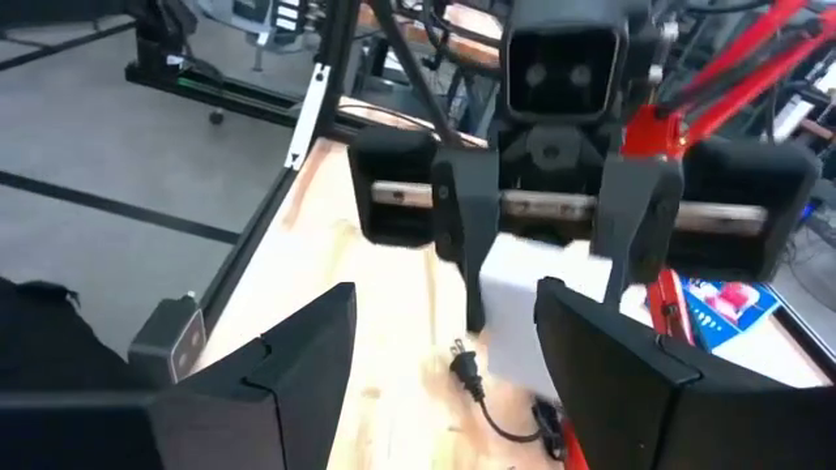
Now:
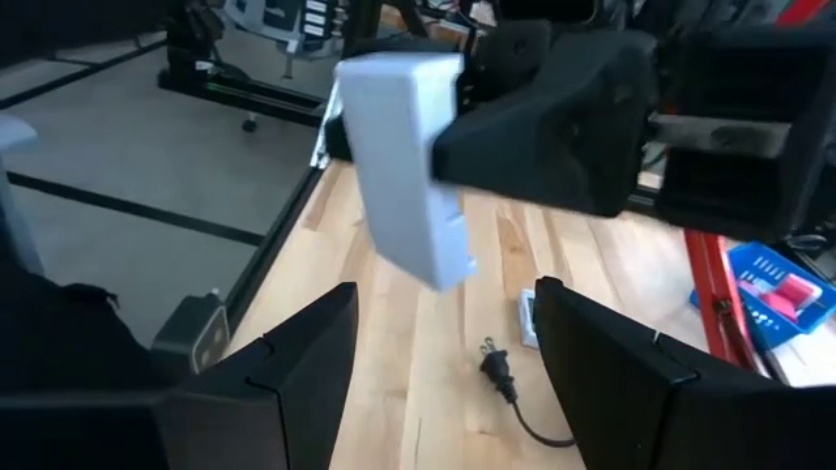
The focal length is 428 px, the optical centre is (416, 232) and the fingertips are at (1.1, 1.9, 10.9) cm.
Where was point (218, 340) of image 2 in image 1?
[195, 342]
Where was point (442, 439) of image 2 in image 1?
[413, 436]
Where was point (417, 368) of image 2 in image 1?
[389, 369]
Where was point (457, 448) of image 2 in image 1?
[428, 445]
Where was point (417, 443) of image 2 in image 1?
[389, 441]
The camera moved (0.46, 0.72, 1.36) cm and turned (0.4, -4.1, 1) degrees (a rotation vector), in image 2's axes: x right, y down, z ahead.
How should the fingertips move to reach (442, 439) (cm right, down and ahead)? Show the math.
Match in image 1: (413, 436)
Lens distortion: small
Without the rotation = (413, 436) rotated by (-0.4, 4.1, -1) degrees = (447, 440)
Disparity in x = 447 − 442 = 5 px, too small to triangulate
Estimated depth ≈ 30.6 cm
Right of the camera = (x − centre x) × depth ÷ focal length = (442 − 416) × 30.6 ÷ 428 = 1.9 cm
Down from the camera = (y − centre y) × depth ÷ focal length = (439 − 232) × 30.6 ÷ 428 = 14.8 cm
Offset = (right, down, depth) − fingertips = (1.9, 14.8, 30.6) − (1.1, 1.9, 10.9) = (0.8, 12.9, 19.7) cm
Between the fingers? no
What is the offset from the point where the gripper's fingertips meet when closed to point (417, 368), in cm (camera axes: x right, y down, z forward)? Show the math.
Match in image 1: (389, 369)
Lens distortion: small
Without the rotation = (389, 369) rotated by (-0.4, 4.1, -1) degrees = (422, 372)
Disparity in x = 422 − 417 = 5 px, too small to triangulate
Estimated depth ≈ 34.8 cm
Right of the camera = (x − centre x) × depth ÷ focal length = (417 − 416) × 34.8 ÷ 428 = 0.1 cm
Down from the camera = (y − centre y) × depth ÷ focal length = (368 − 232) × 34.8 ÷ 428 = 11.1 cm
Offset = (right, down, depth) − fingertips = (0.1, 11.1, 34.8) − (1.1, 1.9, 10.9) = (-1.0, 9.2, 23.9) cm
Between the fingers? no
